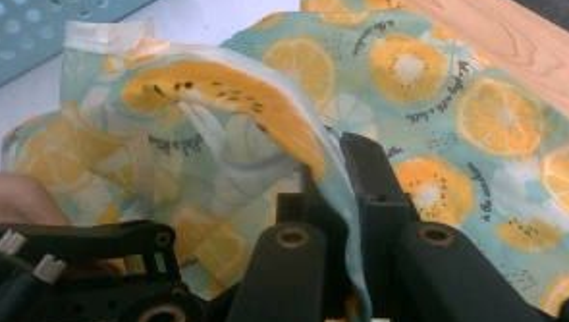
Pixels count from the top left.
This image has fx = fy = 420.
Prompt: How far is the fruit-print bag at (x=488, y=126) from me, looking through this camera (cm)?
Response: Approximately 23.3 cm

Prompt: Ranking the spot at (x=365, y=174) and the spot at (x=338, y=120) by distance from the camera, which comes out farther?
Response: The spot at (x=338, y=120)

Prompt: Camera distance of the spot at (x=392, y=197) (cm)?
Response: Approximately 8.0 cm

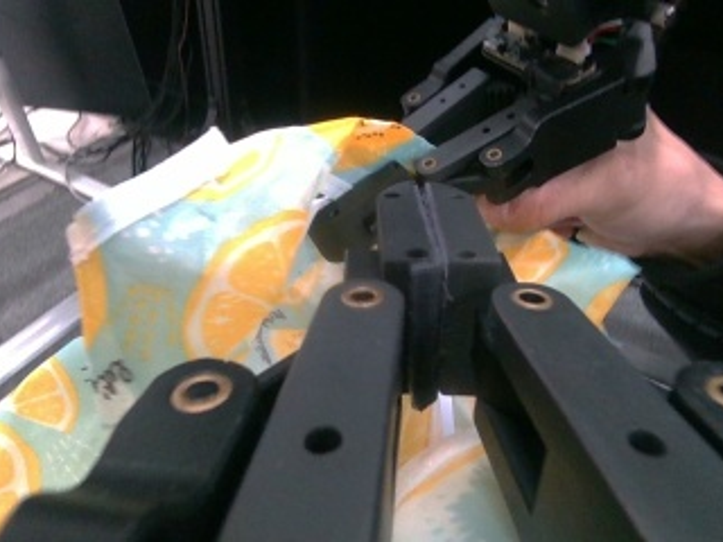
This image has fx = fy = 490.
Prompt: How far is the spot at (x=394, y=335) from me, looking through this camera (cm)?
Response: Approximately 7.4 cm

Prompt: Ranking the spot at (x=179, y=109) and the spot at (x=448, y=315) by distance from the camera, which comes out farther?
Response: The spot at (x=179, y=109)

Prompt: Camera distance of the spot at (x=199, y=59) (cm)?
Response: Approximately 155.0 cm

